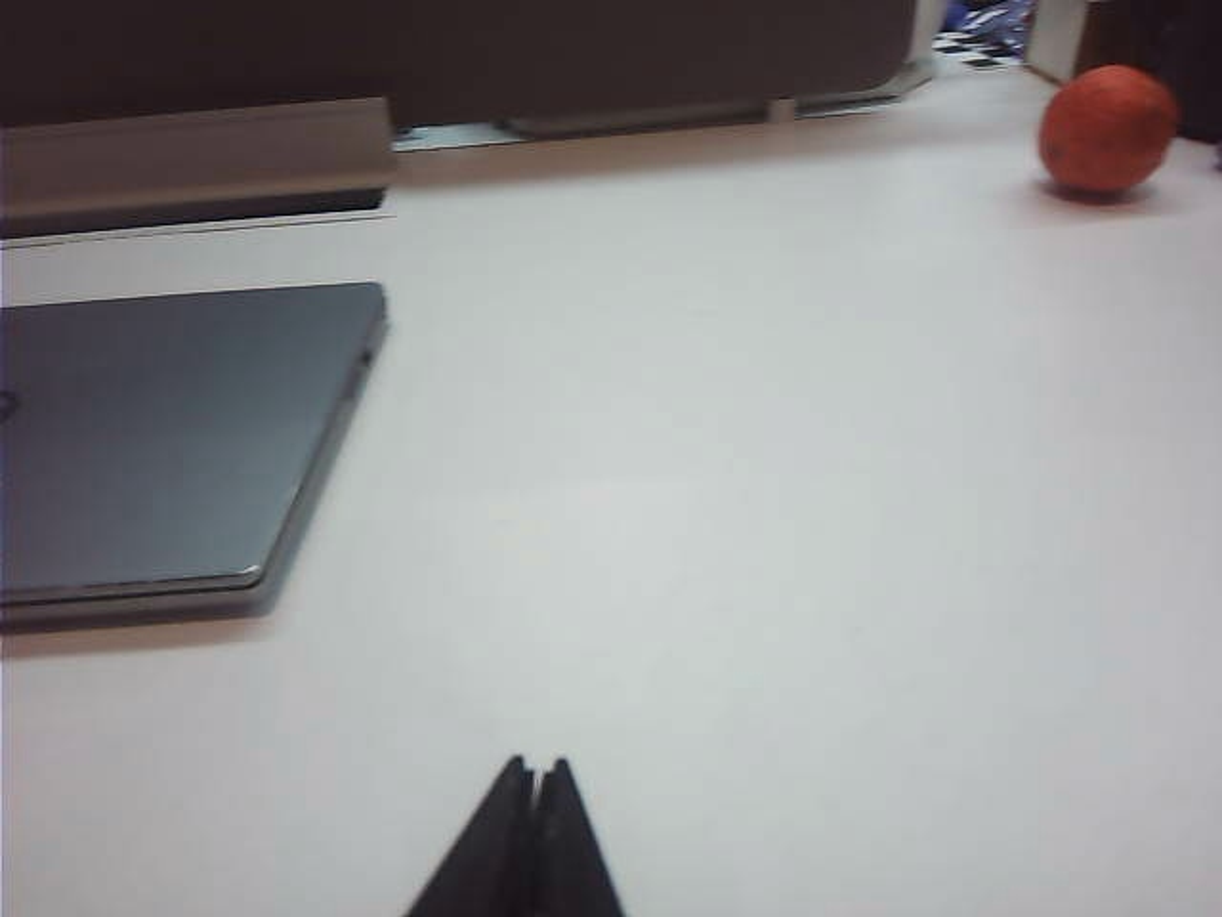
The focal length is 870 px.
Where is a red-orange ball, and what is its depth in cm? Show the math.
Position in the image: (1110, 125)
Endpoints: (1050, 102), (1161, 157)
Size in the image = √((1161 − 1050)² + (157 − 102)²) = 124 px
Real size ≈ 7.4 cm
Depth = focal length × real size / size in the image = 870 × 7.4 / 124 = 51.9 cm
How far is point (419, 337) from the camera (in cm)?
46.0
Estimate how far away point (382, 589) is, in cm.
30.6
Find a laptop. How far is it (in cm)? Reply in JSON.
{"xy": [172, 425], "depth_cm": 36.4}
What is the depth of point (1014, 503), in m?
0.323
